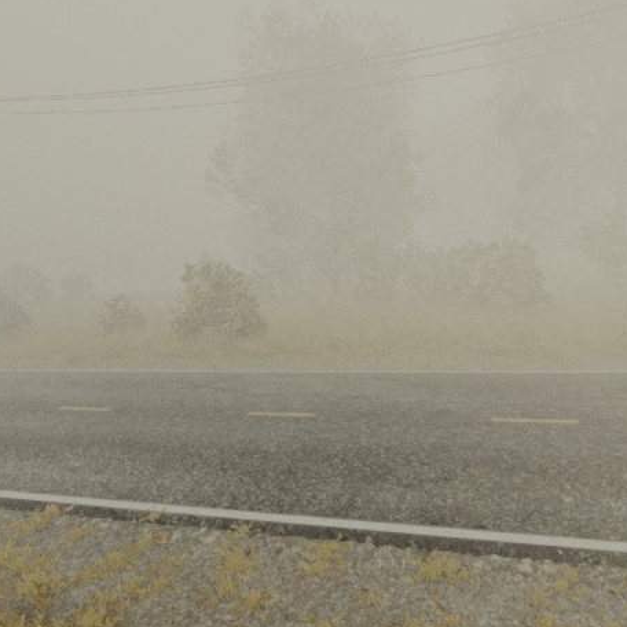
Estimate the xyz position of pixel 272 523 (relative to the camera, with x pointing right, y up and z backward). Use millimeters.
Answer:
(-630, -3366, -6897)

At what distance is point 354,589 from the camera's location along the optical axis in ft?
18.1

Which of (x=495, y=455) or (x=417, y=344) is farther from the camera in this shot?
(x=417, y=344)

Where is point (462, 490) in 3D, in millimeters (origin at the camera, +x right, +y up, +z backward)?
(2493, -2958, -6916)

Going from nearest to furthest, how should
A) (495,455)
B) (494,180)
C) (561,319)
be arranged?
(495,455) → (561,319) → (494,180)

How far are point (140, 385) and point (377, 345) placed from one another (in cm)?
798

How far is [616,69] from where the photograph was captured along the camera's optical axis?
76.9 feet

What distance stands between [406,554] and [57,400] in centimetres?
1185

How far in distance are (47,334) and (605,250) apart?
3087 centimetres

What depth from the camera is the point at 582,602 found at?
15.6ft

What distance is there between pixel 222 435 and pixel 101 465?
2441 mm

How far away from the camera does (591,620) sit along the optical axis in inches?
178

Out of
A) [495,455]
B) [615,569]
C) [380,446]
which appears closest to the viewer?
[615,569]

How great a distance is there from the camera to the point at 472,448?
318 inches

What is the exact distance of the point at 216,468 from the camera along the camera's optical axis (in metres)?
8.68

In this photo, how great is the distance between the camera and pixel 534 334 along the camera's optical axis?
15.1 meters

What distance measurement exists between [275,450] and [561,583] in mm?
5641

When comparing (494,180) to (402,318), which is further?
(494,180)

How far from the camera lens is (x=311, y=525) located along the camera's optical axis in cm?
669

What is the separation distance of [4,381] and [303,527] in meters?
14.7

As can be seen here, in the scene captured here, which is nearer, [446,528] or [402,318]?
[446,528]

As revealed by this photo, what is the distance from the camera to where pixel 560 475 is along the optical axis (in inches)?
272
